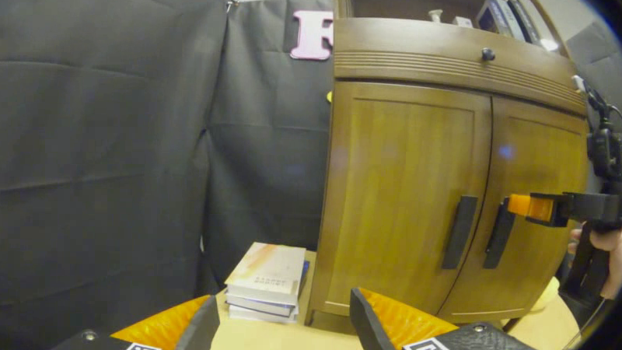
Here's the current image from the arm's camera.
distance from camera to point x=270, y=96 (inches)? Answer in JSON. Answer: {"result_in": 37.7}
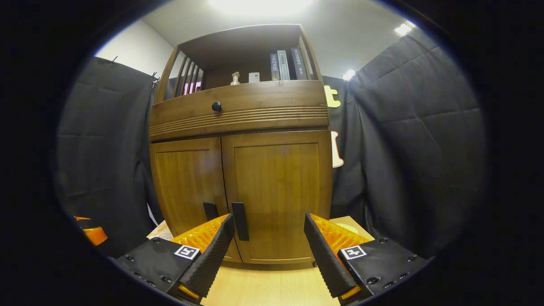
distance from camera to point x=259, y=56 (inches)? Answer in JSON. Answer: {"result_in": 25.6}
